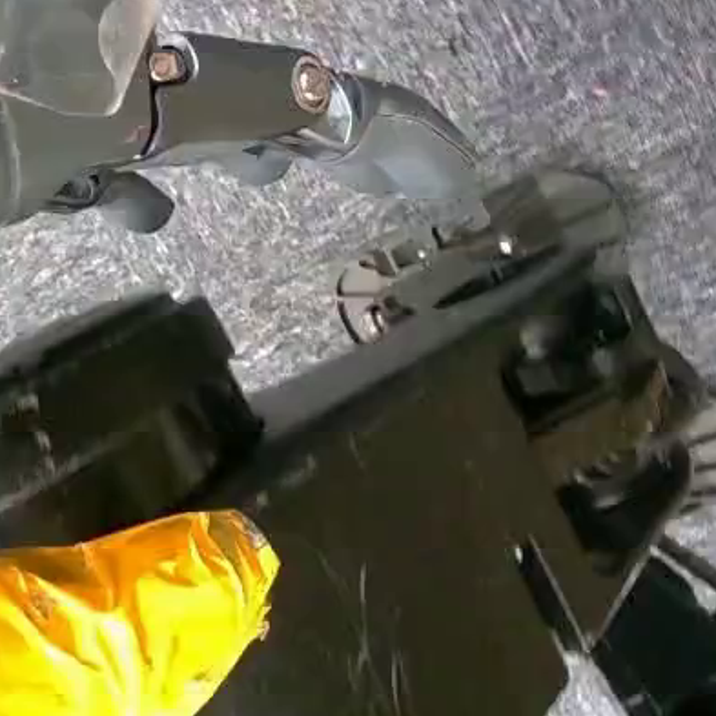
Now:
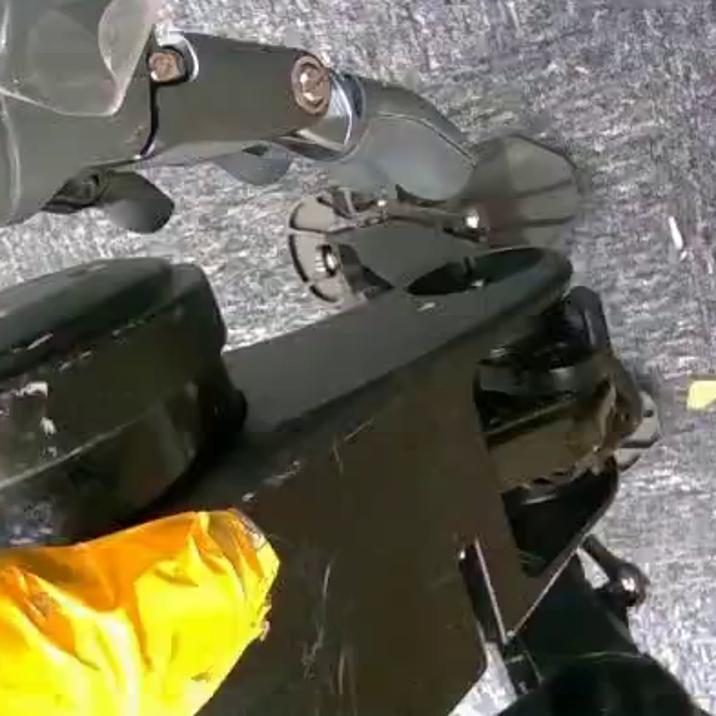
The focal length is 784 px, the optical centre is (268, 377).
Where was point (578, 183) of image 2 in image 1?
[619, 202]
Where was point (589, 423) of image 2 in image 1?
[638, 402]
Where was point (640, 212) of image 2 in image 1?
[690, 220]
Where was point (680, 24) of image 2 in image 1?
[692, 30]
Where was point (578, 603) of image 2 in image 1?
[694, 630]
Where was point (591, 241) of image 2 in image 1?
[645, 258]
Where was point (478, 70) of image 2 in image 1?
[497, 112]
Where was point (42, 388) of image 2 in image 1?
[33, 404]
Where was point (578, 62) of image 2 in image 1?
[596, 86]
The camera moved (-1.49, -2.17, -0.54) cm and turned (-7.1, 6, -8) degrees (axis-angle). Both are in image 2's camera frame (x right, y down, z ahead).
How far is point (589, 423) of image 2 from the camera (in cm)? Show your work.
Match in image 1: (638, 402)
Lens distortion: small
Corrected for the turn = (638, 402) rotated by (7.1, -6, 8) degrees = (542, 350)
Disparity in y = 350 - 423 = -73 px
Pixels from centre = 350 - 377 = -27 px
Depth = (focal length * move down - pixels from centre * move ahead) / disparity = (784 * (-2.17) - (-27) * (-0.54)) / (-73) = (-1701.28 - 14.58) / (-73) = -1715.86 / (-73) = 23.5 cm
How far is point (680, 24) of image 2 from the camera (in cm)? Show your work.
Match in image 1: (692, 30)
Lens distortion: small
Corrected for the turn = (692, 30) rotated by (7.1, -6, 8) degrees = (663, -11)
Disparity in y = -11 - 24 = -35 px
Pixels from centre = -11 - 377 = -388 px
Depth = (focal length * move down - pixels from centre * move ahead) / disparity = (784 * (-2.17) - (-388) * (-0.54)) / (-35) = (-1701.28 - 209.52) / (-35) = -1910.8 / (-35) = 54.6 cm
